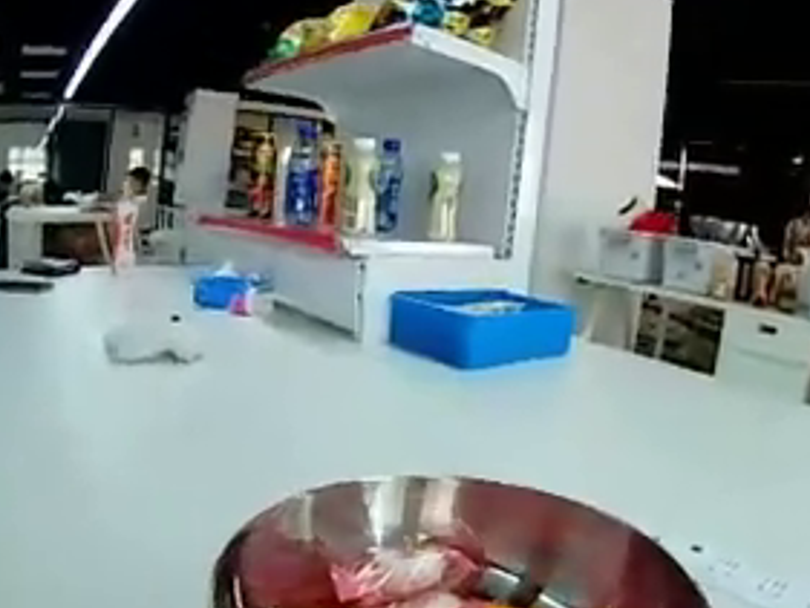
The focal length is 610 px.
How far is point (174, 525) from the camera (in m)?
0.382
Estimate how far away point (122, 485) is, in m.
0.420
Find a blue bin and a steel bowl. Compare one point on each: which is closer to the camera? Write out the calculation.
Blue bin: pixel (428, 321), depth ≈ 93.5 cm
Steel bowl: pixel (563, 557), depth ≈ 29.0 cm
Compare the depths: 29.0 < 93.5
Closer: steel bowl
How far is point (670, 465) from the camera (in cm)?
60.4
